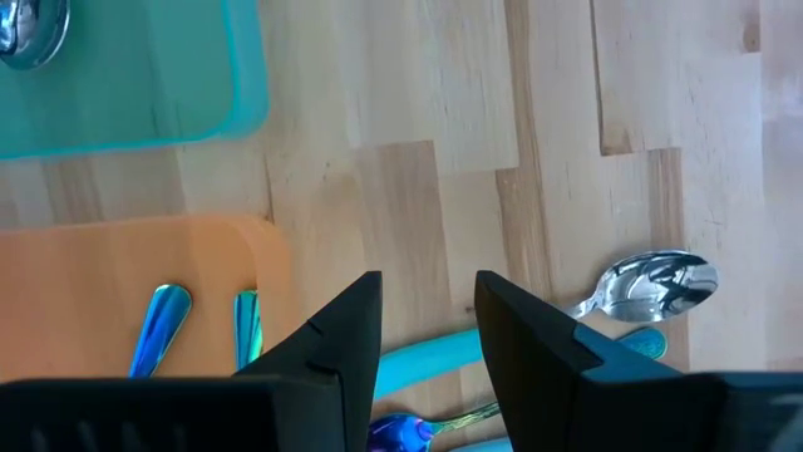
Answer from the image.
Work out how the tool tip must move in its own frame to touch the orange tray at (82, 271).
left: 18 centimetres, down: 4 centimetres and forward: 10 centimetres
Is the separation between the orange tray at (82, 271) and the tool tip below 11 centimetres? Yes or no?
no
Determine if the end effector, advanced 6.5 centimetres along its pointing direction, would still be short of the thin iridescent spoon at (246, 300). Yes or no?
yes
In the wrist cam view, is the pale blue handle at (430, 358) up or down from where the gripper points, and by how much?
down: 9 centimetres
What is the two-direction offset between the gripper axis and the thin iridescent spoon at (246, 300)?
left: 9 centimetres and down: 6 centimetres
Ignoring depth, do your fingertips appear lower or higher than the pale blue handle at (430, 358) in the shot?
higher
